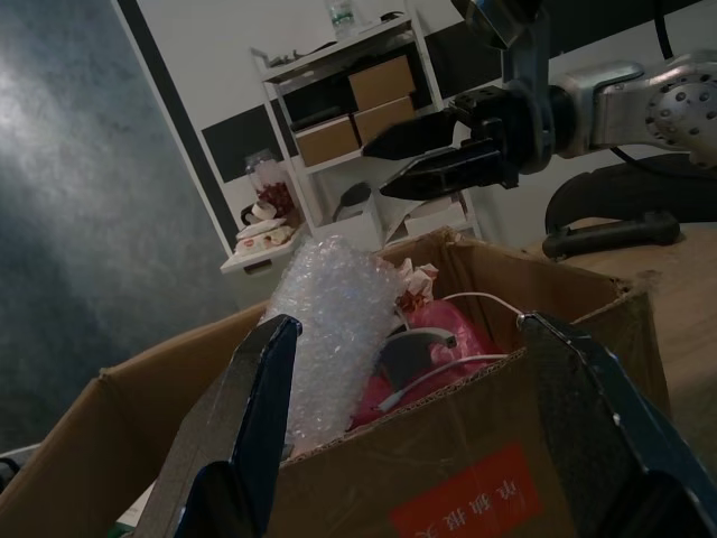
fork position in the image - no fork in view
